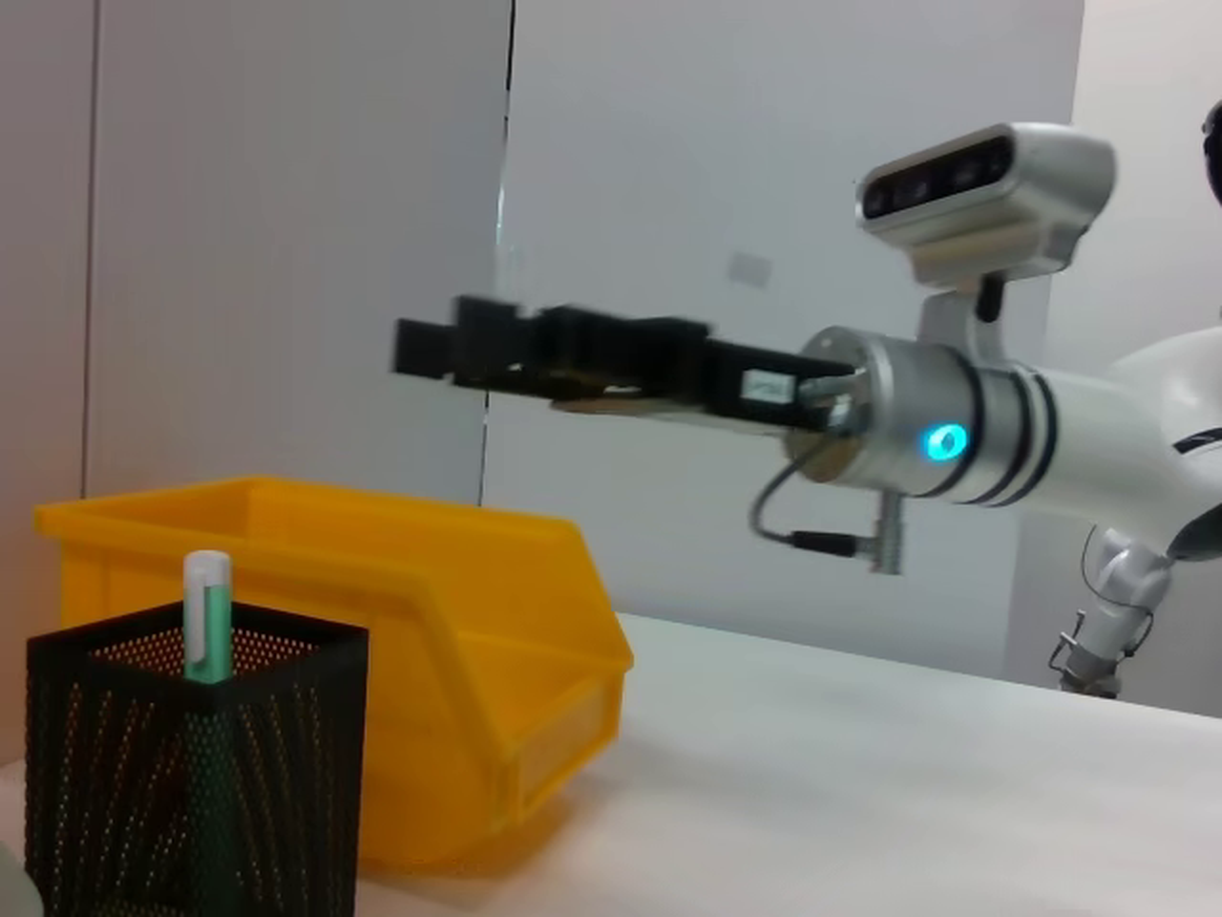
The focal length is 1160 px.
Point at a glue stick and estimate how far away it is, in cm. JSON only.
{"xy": [207, 621], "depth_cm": 38.5}
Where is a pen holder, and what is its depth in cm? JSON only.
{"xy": [191, 767], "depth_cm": 31.9}
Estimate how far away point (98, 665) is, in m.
0.33
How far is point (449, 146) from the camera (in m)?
0.81
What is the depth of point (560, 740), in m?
0.47
